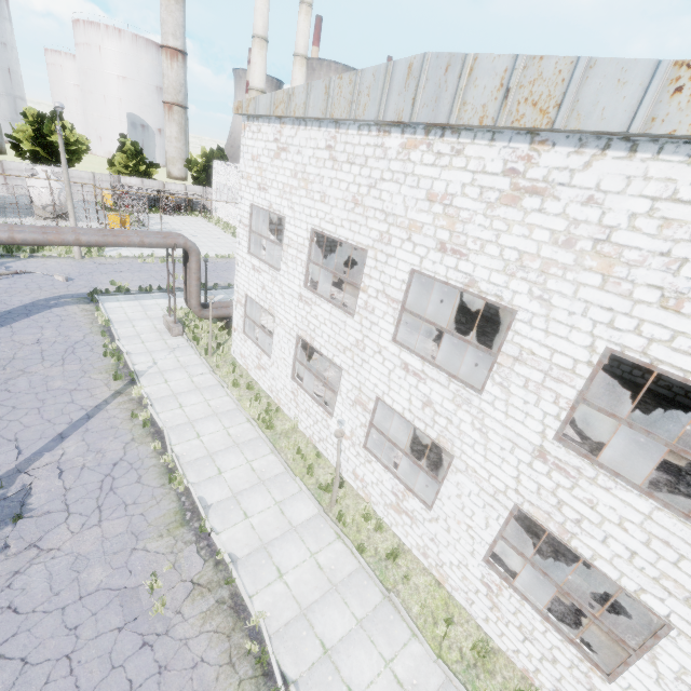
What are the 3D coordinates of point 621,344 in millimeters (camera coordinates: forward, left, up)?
(5820, -4647, 9)

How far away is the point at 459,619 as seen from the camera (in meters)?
9.03

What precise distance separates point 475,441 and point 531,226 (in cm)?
485

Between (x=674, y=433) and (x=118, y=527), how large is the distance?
53.2ft

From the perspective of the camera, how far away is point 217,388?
51.9ft

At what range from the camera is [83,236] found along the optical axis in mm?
14742

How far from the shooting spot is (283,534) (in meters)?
10.2

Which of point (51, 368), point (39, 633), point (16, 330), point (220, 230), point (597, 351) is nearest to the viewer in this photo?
point (597, 351)

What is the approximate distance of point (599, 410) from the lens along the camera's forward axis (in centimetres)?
624

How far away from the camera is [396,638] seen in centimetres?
838

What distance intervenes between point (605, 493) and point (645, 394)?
28.1 feet

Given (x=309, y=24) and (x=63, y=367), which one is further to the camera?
(x=309, y=24)

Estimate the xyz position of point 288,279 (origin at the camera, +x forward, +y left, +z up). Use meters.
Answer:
(13.22, 2.17, 2.54)

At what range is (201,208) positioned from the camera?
2023 inches

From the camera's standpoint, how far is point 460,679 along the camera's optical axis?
7902mm

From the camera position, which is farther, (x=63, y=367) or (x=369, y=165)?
(x=63, y=367)

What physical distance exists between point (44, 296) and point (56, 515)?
54.9 feet

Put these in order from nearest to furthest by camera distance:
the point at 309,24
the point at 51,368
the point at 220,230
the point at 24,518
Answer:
1. the point at 24,518
2. the point at 51,368
3. the point at 220,230
4. the point at 309,24

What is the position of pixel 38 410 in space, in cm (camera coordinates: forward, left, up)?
(1265, 1125, -239)

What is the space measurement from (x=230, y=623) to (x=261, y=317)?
13.3 metres

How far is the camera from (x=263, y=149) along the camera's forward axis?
1309 centimetres

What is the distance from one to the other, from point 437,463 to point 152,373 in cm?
1314

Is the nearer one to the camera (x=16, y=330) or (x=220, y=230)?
(x=16, y=330)
